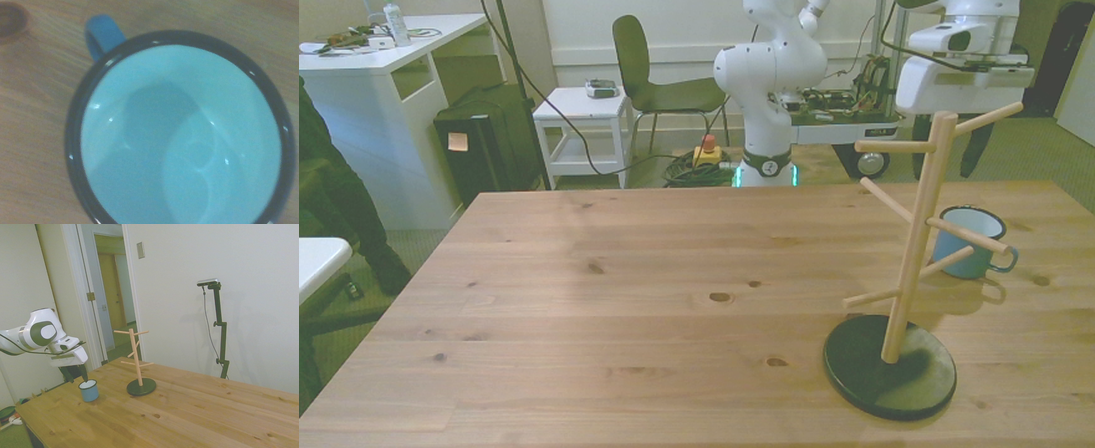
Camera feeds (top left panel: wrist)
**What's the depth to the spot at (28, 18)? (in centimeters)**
The depth is 28.7cm.

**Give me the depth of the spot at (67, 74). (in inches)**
Somewhere near 11.1in.

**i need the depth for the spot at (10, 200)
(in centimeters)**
It's about 26.7cm away.

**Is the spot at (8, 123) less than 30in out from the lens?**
Yep.

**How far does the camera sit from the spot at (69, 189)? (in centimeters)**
About 27.0cm from the camera.

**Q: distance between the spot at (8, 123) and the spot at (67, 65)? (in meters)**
About 0.043m, straight-line.

